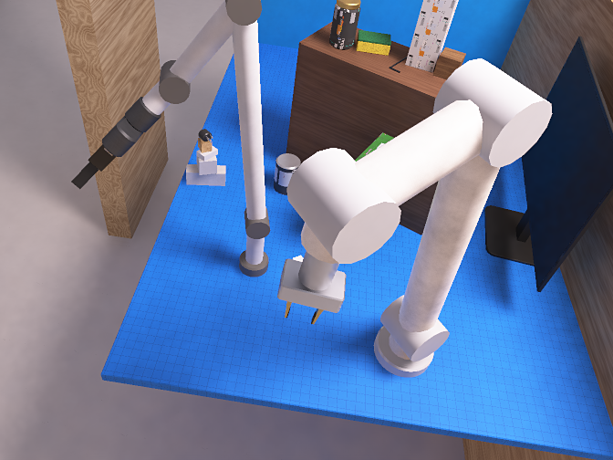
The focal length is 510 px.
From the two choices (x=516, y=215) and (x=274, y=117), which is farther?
(x=274, y=117)

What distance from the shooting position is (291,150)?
161.2 centimetres

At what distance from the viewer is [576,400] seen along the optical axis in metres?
1.21

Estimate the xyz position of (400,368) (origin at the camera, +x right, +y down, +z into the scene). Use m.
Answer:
(0.211, 0.313, 1.171)

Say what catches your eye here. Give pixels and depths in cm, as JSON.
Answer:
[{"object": "block", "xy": [206, 178], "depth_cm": 154.5}, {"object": "can", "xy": [285, 172], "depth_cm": 150.9}, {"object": "cube", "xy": [448, 62], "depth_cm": 129.3}, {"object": "jar", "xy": [345, 24], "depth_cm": 131.5}]

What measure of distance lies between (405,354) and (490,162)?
0.61m

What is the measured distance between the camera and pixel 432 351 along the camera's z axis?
3.833 feet

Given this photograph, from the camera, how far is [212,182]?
1557mm

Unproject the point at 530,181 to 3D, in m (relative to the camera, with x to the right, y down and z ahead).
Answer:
(0.657, -0.144, 1.534)

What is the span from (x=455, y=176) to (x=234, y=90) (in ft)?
4.47

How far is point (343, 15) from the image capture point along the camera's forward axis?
4.265ft

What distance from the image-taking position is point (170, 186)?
110.55 inches

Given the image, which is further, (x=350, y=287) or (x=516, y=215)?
(x=516, y=215)

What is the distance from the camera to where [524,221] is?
1.52 meters

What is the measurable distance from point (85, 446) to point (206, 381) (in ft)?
3.28

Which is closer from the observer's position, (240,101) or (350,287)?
(240,101)

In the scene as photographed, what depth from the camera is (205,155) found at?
58.14 inches

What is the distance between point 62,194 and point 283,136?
59.06 inches
